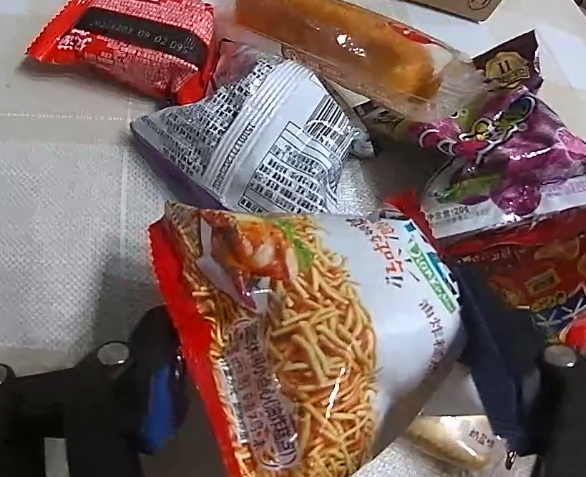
range the surface at column 444, row 303 to the surface at column 36, row 384: 9.3cm
Euclidean distance the surface at column 279, row 104 to the surface at column 326, row 176: 3.2cm
viewer distance to the surface at column 36, row 384: 7.7cm
distance between the surface at column 144, row 331 and the surface at column 119, row 284: 6.1cm
